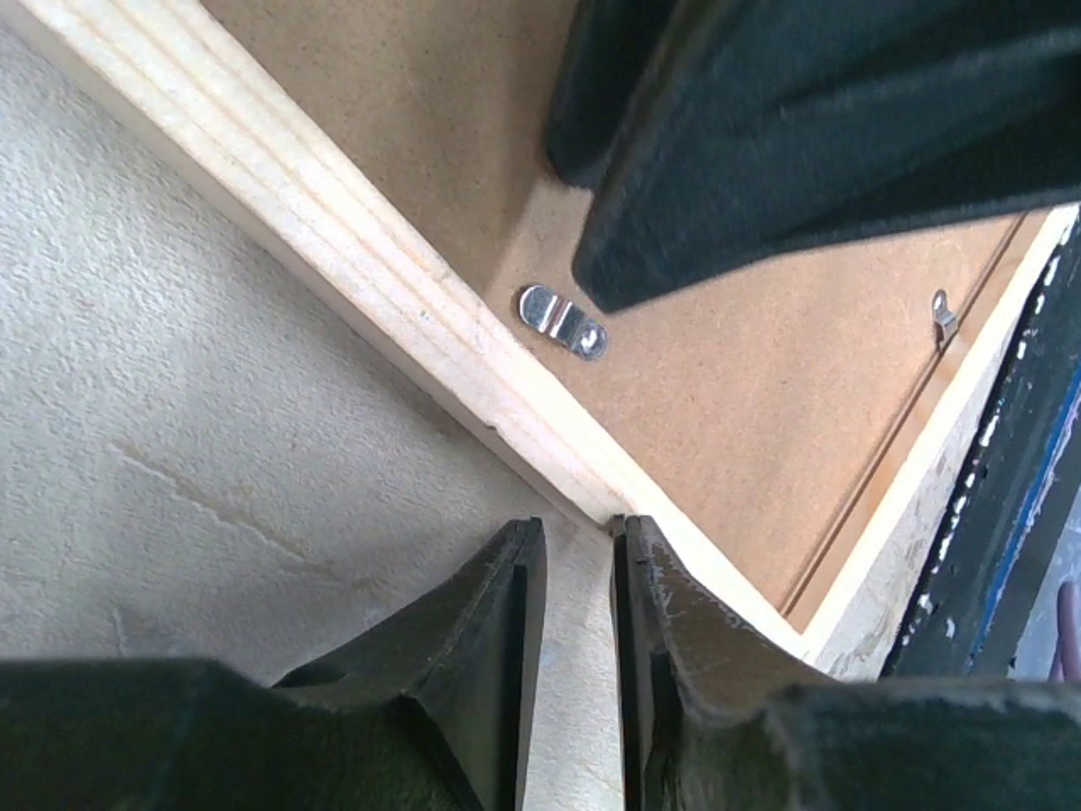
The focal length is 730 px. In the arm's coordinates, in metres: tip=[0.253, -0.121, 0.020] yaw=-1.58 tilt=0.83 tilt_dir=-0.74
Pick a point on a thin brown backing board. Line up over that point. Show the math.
Thin brown backing board: pixel (754, 379)
Going straight down, the gripper lands at: (580, 535)
Error right in the picture ≈ 0.057 m
Error up in the picture ≈ 0.025 m
Picture right, in the arm's axes = (cos(yaw), sin(yaw)) = (cos(-1.58), sin(-1.58)) = (-0.009, -1.000)
Picture up, in the arm's axes = (-sin(yaw), cos(yaw)) = (1.000, -0.009)
Move = error right × picture right + error up × picture up = 0.057 × (-0.009, -1.000) + 0.025 × (1.000, -0.009) = (0.024, -0.057) m
Goal = tip + move = (0.253, -0.121) + (0.024, -0.057) = (0.277, -0.178) m
Length of the move = √(0.024² + (-0.057)²) = 0.062 m
Lined up already (within 0.02 m)? 0.062 ≥ 0.02, so no
